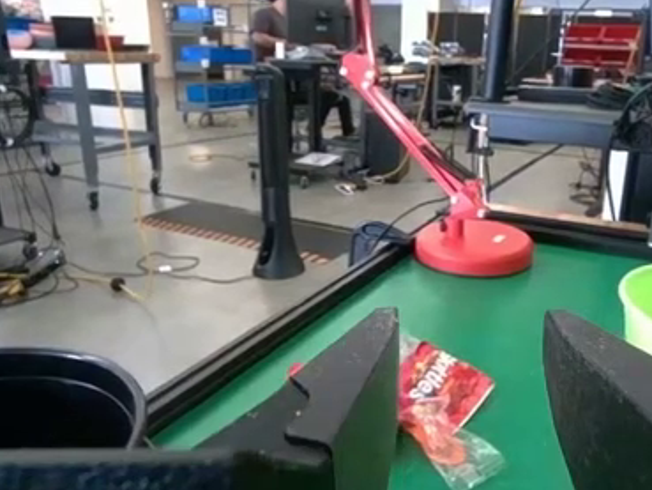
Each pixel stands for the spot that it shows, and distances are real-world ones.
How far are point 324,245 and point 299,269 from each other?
0.34 metres

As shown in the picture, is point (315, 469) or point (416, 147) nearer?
point (315, 469)

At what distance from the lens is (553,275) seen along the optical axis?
633 millimetres

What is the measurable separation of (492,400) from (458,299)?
177 millimetres

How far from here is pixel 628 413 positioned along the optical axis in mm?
67

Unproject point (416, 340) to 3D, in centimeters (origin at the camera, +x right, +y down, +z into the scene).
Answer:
(7.6, 7.9, 47.1)

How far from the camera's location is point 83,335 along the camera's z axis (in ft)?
8.72

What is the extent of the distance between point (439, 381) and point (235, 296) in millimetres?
2626

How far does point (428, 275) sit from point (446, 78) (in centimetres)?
513.2

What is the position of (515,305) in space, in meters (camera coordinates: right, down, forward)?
(0.190, 0.061, 0.555)

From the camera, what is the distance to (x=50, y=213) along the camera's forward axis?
13.799 feet

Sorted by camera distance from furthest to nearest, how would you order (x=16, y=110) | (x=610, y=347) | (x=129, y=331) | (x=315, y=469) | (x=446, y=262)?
(x=16, y=110), (x=129, y=331), (x=446, y=262), (x=610, y=347), (x=315, y=469)

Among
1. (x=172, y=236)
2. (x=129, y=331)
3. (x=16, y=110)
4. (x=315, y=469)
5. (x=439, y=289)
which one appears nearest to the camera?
(x=315, y=469)

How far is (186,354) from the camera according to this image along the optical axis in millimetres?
2444

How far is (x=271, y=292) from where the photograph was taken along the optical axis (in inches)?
118.65

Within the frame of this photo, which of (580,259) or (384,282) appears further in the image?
(580,259)

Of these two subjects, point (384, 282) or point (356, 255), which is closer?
point (384, 282)

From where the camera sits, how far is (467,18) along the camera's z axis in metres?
5.28

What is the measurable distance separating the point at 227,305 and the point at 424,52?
3488 millimetres

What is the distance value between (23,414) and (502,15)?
1.22 metres

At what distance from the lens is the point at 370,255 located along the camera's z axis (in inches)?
27.09

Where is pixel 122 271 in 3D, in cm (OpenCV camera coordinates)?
(-107.6, 14.2, 331.4)

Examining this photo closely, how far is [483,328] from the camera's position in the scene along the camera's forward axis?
0.51 m
